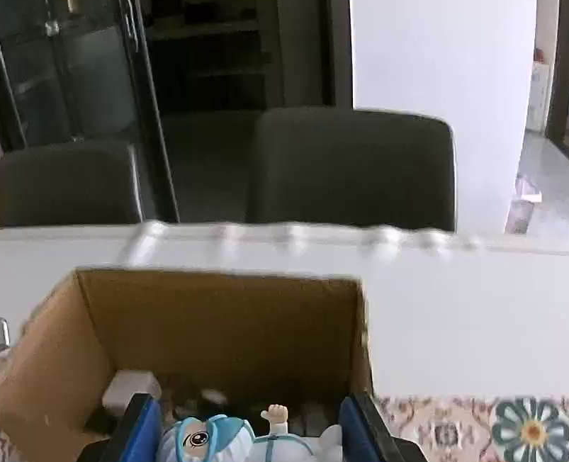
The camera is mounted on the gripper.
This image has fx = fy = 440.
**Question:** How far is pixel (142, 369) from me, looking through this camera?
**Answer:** 15.0 in.

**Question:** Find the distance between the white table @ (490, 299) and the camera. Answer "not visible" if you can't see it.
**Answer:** 19.6 in.

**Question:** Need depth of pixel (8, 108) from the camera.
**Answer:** 62.2 in.

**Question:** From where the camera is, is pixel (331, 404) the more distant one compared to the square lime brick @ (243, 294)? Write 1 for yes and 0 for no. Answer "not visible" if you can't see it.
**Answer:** not visible

